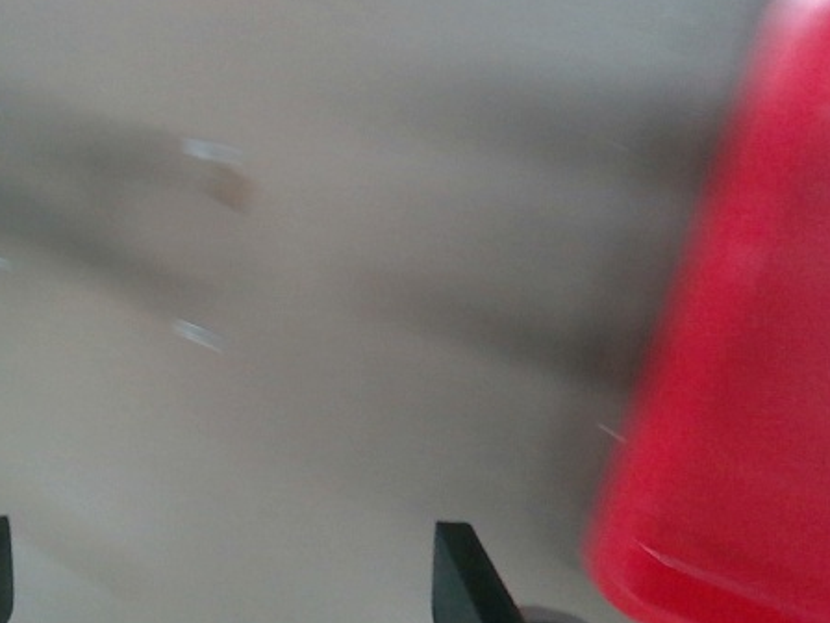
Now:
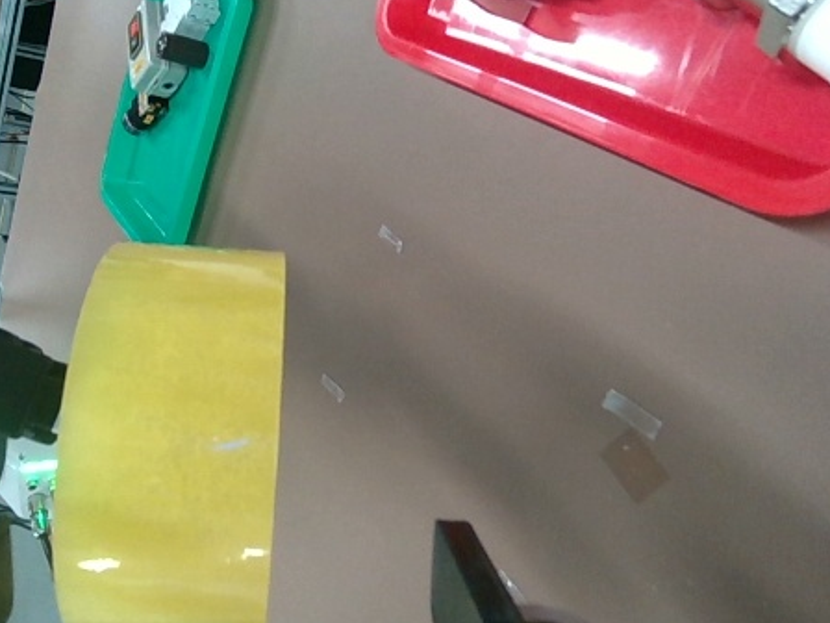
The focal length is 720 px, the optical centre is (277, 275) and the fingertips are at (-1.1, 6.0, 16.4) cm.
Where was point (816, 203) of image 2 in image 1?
out of view
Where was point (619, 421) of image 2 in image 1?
[208, 162]
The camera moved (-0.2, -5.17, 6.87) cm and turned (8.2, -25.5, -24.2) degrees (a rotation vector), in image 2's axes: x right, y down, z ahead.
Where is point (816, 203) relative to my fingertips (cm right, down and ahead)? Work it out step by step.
Match in image 1: out of view, so can't triangulate
Depth by eye ≈ 26.4 cm
Right of the camera ≈ 20.0 cm
Down from the camera ≈ -2.7 cm
From the fingertips = (right, down, depth) - fingertips = (20.0, -2.7, 26.4) - (-1.1, 6.0, 16.4) = (21.1, -8.7, 10.0) cm
Between the fingers? no
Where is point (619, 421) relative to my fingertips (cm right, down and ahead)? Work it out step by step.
Match in image 1: (208, 162)
Lens distortion: small
With the camera's turn undone = (208, 162) rotated by (-8.2, 25.5, 24.2) degrees = (563, 312)
Parallax in y = 312 - 421 = -109 px
Pixels from centre = 312 - 275 = 37 px
Depth = (focal length × move down - pixels from centre × move ahead) / parallax = (720 × (-5.17) - 37 × 6.87) / (-109) = (-3722.4 - 254.19) / (-109) = -3976.59 / (-109) = 36.5 cm
Right of the camera ≈ 17.5 cm
Down from the camera ≈ 7.5 cm
From the fingertips = (right, down, depth) - fingertips = (17.5, 7.5, 36.5) - (-1.1, 6.0, 16.4) = (18.6, 1.5, 20.1) cm
Between the fingers? no
